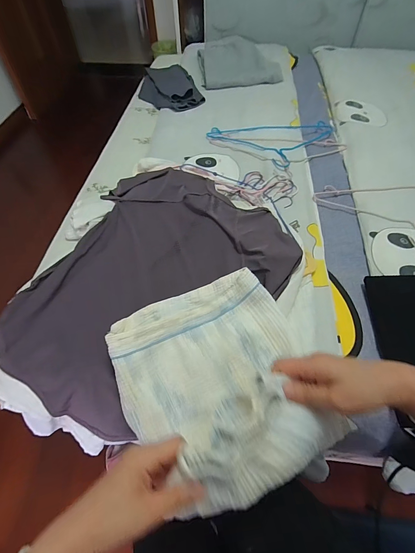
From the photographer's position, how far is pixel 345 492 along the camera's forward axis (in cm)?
83.2

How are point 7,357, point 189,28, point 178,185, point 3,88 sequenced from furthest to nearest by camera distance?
point 3,88
point 189,28
point 178,185
point 7,357

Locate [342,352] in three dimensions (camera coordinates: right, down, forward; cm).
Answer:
(22.9, 12.9, 48.8)

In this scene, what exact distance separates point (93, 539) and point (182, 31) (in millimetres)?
2178

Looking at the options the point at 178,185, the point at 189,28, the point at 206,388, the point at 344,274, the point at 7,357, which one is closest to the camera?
the point at 206,388

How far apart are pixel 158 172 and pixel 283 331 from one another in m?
0.494

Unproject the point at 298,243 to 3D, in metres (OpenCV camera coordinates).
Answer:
(0.180, -0.065, 0.566)

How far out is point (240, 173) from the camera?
0.748 meters

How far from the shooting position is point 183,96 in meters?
0.922

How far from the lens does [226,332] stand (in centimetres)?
46.3

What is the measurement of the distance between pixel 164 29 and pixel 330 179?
218.2cm

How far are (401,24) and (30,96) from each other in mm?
2281

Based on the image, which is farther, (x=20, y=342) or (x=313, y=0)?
(x=313, y=0)

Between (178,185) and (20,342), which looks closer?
(20,342)

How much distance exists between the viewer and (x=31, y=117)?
2.092m

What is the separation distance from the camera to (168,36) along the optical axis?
2.139m

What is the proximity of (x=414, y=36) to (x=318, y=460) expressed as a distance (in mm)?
2075

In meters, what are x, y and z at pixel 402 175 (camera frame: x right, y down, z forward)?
(0.506, -0.261, 0.744)

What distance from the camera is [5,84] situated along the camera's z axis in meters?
1.905

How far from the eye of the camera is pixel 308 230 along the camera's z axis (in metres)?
0.641

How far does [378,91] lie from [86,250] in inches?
41.06

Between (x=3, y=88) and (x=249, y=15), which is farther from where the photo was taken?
(x=3, y=88)

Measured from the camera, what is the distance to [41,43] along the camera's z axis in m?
1.998
